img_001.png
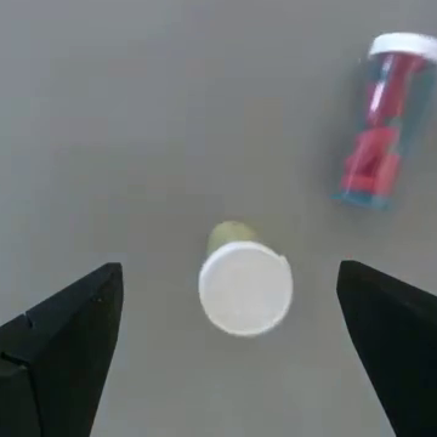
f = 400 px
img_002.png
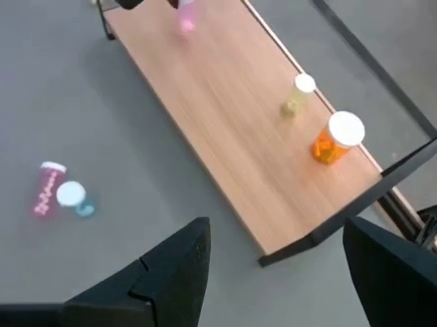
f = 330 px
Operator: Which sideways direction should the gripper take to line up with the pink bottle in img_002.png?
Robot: left
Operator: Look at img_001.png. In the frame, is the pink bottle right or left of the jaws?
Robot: right
